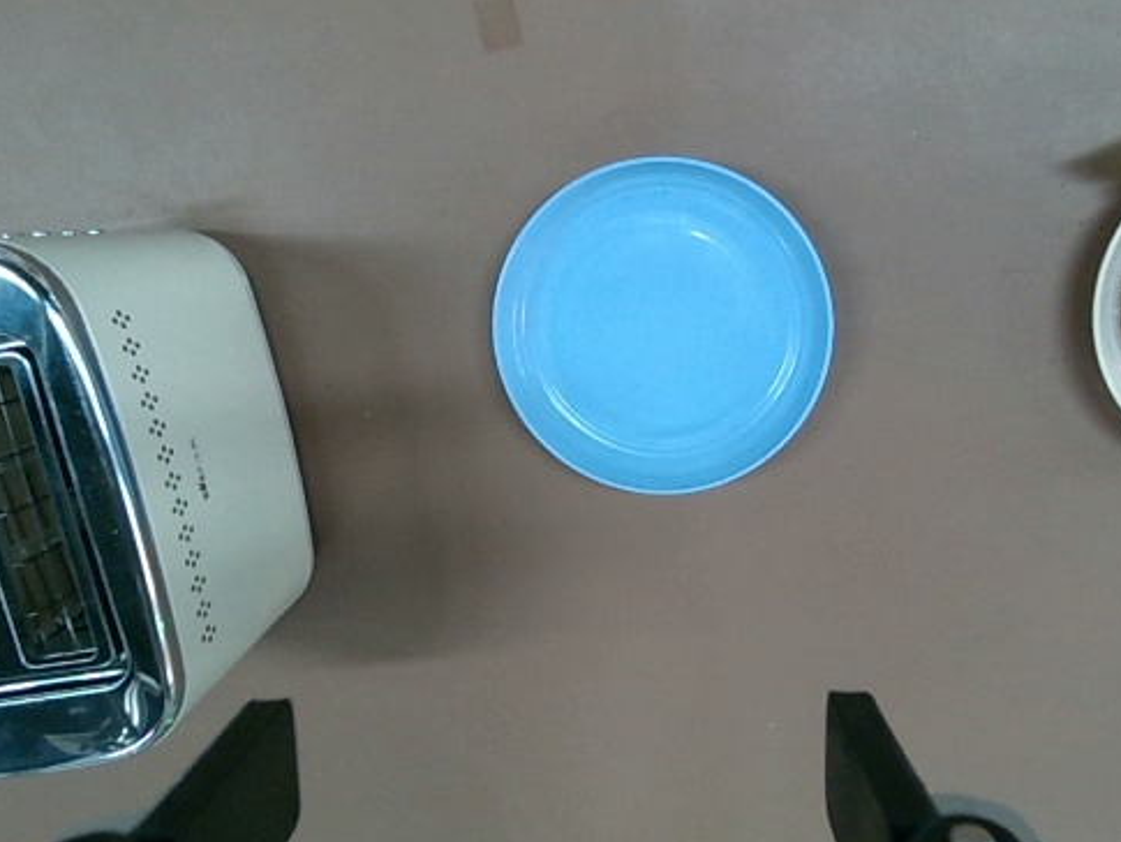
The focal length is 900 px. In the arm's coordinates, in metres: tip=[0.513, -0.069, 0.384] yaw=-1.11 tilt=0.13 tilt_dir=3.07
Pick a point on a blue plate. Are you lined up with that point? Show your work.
Blue plate: at (659, 297)
Going straight down, the gripper lands at: (650, 349)
Gap right in the picture ≈ 0.007 m
Gap up in the picture ≈ 0.031 m
Picture right, in the arm's axes = (cos(yaw), sin(yaw)) = (cos(-1.11), sin(-1.11)) = (0.445, -0.896)
Picture up, in the arm's axes = (-sin(yaw), cos(yaw)) = (0.896, 0.445)
Move = gap right × picture right + gap up × picture up = 0.007 × (0.445, -0.896) + 0.031 × (0.896, 0.445) = (0.031, 0.008) m
New position = tip + move = (0.513, -0.069) + (0.031, 0.008) = (0.544, -0.061) m
Distance to move = √(0.031² + 0.008²) = 0.032 m
Lined up (within 0.02 m)? 0.032 ≥ 0.02, so no
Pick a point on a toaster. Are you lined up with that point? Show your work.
Toaster: at (86, 378)
Going straight down, the gripper lands at: (650, 349)
Gap right in the picture ≈ -0.236 m
Gap up in the picture ≈ 0.021 m (measured parallel to the ground, though from here the point appears below the landing spot)
Picture right, in the arm's axes = (cos(yaw), sin(yaw)) = (cos(-1.11), sin(-1.11)) = (0.445, -0.896)
Picture up, in the arm's axes = (-sin(yaw), cos(yaw)) = (0.896, 0.445)
Move = gap right × picture right + gap up × picture up = -0.236 × (0.445, -0.896) + 0.021 × (0.896, 0.445) = (-0.086, 0.221) m
New position = tip + move = (0.513, -0.069) + (-0.086, 0.221) = (0.427, 0.152) m
Distance to move = √((-0.086)² + 0.221²) = 0.237 m
Lined up (within 0.02 m)? 0.237 ≥ 0.02, so no
